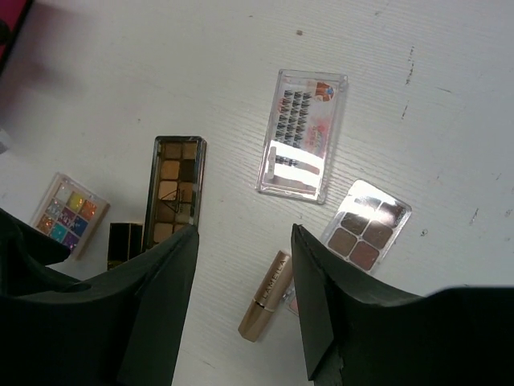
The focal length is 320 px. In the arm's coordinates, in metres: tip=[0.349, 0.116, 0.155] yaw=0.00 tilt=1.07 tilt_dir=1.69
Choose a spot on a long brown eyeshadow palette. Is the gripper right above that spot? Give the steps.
Long brown eyeshadow palette: pixel (179, 156)
Going straight down, the gripper lands at: (284, 242)
Gap right in the picture ≈ -0.103 m
Gap up in the picture ≈ 0.085 m
Picture right, in the arm's axes = (cos(yaw), sin(yaw)) = (cos(0.00), sin(0.00)) = (1.000, 0.000)
Picture up, in the arm's axes = (-sin(yaw), cos(yaw)) = (0.000, 1.000)
Move = gap right · picture right + gap up · picture up = -0.103 · (1.000, 0.000) + 0.085 · (0.000, 1.000) = (-0.103, 0.085) m
Goal = tip + move = (0.349, 0.116) + (-0.103, 0.085) = (0.246, 0.201) m
Distance to move = √((-0.103)² + 0.085²) = 0.134 m
Lined up (within 0.02 m)? 0.134 ≥ 0.02, so no
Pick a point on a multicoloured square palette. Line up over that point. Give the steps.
Multicoloured square palette: pixel (70, 212)
Going straight down, the gripper lands at: (284, 242)
Gap right in the picture ≈ -0.231 m
Gap up in the picture ≈ 0.031 m
Picture right, in the arm's axes = (cos(yaw), sin(yaw)) = (cos(0.00), sin(0.00)) = (1.000, 0.000)
Picture up, in the arm's axes = (-sin(yaw), cos(yaw)) = (0.000, 1.000)
Move = gap right · picture right + gap up · picture up = -0.231 · (1.000, 0.000) + 0.031 · (0.000, 1.000) = (-0.231, 0.031) m
Goal = tip + move = (0.349, 0.116) + (-0.231, 0.031) = (0.118, 0.147) m
Distance to move = √((-0.231)² + 0.031²) = 0.233 m
Lined up before moving (within 0.02 m)? 0.233 ≥ 0.02, so no
